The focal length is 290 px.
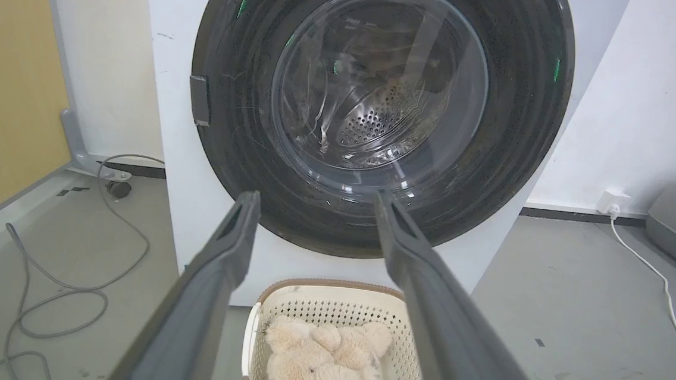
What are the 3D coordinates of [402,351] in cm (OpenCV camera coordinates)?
(11.9, 30.1, 54.9)

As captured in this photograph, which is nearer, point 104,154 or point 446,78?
point 446,78

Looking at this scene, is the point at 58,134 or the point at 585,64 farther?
the point at 58,134

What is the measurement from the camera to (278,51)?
1.228ft

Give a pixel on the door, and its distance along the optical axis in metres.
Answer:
(230, 65), 0.346 metres

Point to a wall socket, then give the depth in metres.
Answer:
[610, 200], 1.217 metres

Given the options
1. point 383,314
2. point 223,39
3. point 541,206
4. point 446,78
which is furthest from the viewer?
point 541,206

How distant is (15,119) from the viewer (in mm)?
671

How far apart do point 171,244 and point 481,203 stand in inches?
29.76

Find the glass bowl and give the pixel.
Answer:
(382,82)

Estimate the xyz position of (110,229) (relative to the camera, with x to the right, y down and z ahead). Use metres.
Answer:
(-0.643, 0.113, 0.782)

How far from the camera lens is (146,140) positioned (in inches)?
37.89

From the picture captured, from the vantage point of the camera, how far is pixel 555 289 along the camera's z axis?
88.5cm

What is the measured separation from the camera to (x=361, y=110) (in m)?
0.473

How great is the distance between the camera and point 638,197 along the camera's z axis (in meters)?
1.250

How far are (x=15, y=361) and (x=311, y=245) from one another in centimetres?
58.3

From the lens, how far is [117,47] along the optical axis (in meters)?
0.806

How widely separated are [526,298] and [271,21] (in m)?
0.934

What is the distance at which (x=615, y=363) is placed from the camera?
689 mm

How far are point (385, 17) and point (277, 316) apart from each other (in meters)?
0.509
